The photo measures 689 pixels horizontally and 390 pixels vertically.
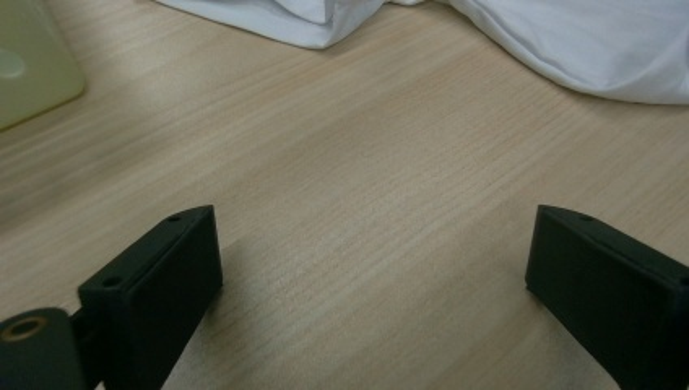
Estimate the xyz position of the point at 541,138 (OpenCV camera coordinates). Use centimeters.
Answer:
(7.1, -2.0, 12.7)

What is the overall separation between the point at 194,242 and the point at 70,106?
101 millimetres

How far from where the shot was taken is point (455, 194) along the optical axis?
116mm

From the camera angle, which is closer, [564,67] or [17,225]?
[17,225]

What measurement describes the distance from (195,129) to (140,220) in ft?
0.123

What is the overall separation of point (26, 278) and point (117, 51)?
0.313ft

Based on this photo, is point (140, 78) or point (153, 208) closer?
point (153, 208)

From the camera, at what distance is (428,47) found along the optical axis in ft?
0.489

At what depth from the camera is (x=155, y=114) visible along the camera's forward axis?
13.1 cm

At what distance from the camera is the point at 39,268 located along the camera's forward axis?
0.338ft

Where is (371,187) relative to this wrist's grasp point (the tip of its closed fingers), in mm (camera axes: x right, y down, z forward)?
(-1, -10, 3)

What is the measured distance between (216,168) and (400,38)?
0.095 metres

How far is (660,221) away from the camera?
112mm

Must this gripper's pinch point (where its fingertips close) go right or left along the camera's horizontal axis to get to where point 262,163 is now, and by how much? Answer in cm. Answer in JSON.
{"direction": "left", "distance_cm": 3.8}

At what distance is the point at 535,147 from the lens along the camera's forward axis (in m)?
0.125

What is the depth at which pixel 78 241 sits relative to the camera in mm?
107

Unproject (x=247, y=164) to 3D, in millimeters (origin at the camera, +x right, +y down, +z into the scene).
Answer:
(-33, -10, 121)

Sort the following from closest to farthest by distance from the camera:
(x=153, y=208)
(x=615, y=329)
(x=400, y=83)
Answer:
(x=615, y=329) < (x=153, y=208) < (x=400, y=83)

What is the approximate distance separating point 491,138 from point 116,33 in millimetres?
162

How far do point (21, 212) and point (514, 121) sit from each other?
17.0cm

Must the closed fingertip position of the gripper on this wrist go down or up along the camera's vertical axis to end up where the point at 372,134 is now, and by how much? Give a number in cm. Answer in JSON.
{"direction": "up", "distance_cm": 3.0}

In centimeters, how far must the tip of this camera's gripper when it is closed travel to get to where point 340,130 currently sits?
3.6

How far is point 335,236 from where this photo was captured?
0.356ft

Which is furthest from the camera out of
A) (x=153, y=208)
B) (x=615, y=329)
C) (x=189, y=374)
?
(x=153, y=208)

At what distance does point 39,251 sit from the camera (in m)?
0.106

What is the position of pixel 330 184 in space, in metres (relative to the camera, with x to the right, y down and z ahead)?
(-0.005, -0.004, 0.117)

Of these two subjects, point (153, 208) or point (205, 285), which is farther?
point (153, 208)
